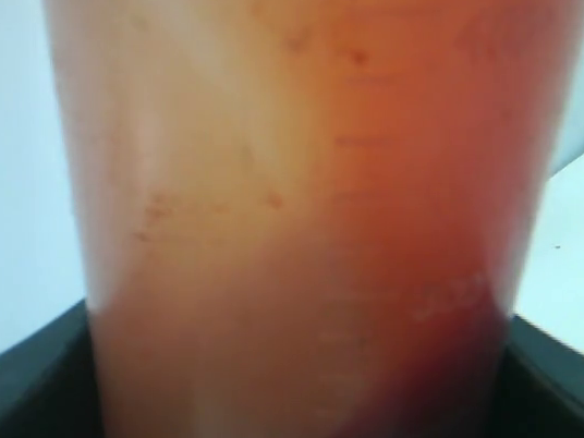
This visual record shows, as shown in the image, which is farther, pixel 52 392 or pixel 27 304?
pixel 27 304

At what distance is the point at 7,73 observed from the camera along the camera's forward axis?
1.182 ft

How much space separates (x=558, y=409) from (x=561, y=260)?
0.362 metres

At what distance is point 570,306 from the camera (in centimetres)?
35.8

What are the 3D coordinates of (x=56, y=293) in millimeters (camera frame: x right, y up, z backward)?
(-176, -55, -402)

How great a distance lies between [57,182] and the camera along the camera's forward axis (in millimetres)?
384

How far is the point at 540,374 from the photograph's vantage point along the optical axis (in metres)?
0.080

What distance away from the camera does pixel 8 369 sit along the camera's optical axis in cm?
7.8

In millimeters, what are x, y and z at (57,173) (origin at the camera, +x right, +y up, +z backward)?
(-169, 33, -383)

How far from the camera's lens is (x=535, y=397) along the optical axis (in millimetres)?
80

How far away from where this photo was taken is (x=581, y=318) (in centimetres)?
34.5

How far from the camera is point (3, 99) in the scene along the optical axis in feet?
1.193

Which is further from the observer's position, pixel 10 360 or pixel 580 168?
pixel 580 168

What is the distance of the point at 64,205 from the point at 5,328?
10.1cm

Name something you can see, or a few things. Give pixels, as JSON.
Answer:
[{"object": "bottle", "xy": [294, 227]}]

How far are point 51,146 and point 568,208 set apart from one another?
0.408 m

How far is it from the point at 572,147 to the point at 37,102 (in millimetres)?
452
